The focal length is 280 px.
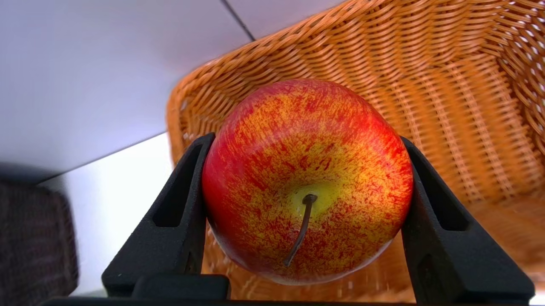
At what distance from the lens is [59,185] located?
380 millimetres

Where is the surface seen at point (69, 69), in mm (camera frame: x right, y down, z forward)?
(-148, -62, 197)

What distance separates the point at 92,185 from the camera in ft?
1.189

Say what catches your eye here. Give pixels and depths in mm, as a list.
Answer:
- apple [307,182]: 81 mm
- orange basket [446,106]: 227 mm

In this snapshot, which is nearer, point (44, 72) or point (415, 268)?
point (415, 268)

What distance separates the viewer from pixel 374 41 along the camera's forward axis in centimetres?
20.7

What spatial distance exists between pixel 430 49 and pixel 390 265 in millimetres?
170

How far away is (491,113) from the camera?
0.709 ft

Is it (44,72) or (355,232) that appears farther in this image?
(44,72)

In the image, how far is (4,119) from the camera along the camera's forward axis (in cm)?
23.4

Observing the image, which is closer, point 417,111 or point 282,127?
point 282,127

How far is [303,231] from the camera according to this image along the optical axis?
3.23 inches

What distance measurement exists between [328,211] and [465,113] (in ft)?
0.663

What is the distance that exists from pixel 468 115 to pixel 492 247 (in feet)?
0.626

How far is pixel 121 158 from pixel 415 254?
0.362m

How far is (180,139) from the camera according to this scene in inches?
8.52

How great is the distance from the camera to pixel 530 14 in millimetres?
184

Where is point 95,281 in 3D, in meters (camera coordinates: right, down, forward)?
(-0.222, 0.156, 0.338)
